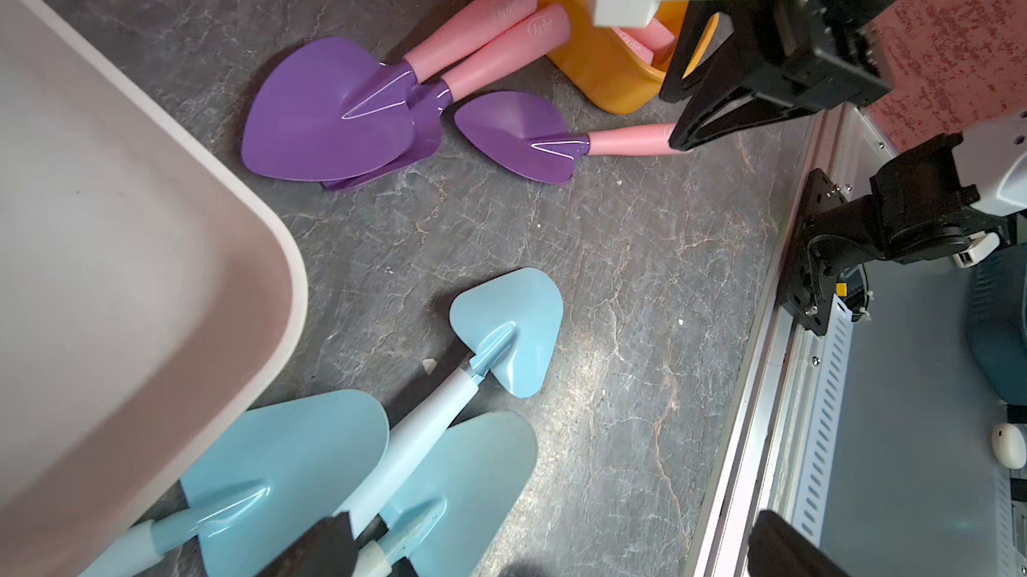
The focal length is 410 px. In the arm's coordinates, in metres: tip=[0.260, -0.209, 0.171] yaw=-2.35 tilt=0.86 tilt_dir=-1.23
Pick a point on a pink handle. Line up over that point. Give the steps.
Pink handle: pixel (505, 5)
Where the gripper would land: (423, 472)
Gap right in the picture ~ 0.025 m
Gap up in the picture ~ 0.278 m
Picture right, in the arm's axes = (cos(yaw), sin(yaw)) = (cos(-2.35), sin(-2.35)) = (-0.703, -0.711)
Picture up, in the arm's axes = (-sin(yaw), cos(yaw)) = (0.711, -0.703)
Move = gap right * picture right + gap up * picture up = 0.025 * (-0.703, -0.711) + 0.278 * (0.711, -0.703) = (0.180, -0.213) m
Goal = tip + move = (0.260, -0.209) + (0.180, -0.213) = (0.440, -0.422) m
Length of the move = sqrt(0.180**2 + (-0.213)**2) = 0.279 m
Lined up before the move (within 0.02 m)? 0.279 >= 0.02, so no
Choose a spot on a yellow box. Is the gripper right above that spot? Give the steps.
Yellow box: pixel (594, 58)
Where the gripper would land: (423, 472)
Gap right in the picture ~ 0.104 m
Gap up in the picture ~ 0.279 m
Picture right, in the arm's axes = (cos(yaw), sin(yaw)) = (cos(-2.35), sin(-2.35)) = (-0.703, -0.711)
Picture up, in the arm's axes = (-sin(yaw), cos(yaw)) = (0.711, -0.703)
Move = gap right * picture right + gap up * picture up = 0.104 * (-0.703, -0.711) + 0.279 * (0.711, -0.703) = (0.125, -0.270) m
Goal = tip + move = (0.260, -0.209) + (0.125, -0.270) = (0.385, -0.479) m
Length of the move = sqrt(0.125**2 + (-0.270)**2) = 0.298 m
Lined up (within 0.02 m)? 0.298 >= 0.02, so no
